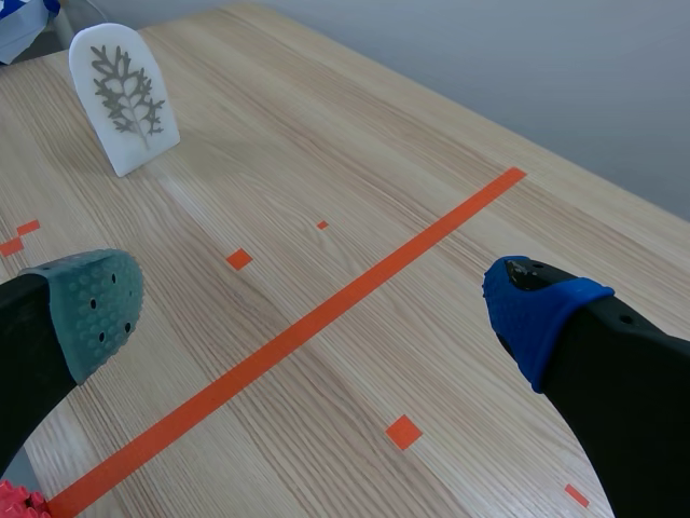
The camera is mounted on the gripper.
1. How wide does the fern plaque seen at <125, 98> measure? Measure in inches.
3.5 in.
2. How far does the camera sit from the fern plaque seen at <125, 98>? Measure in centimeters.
44.1 cm.
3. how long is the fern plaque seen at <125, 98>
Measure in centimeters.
14.3 cm.
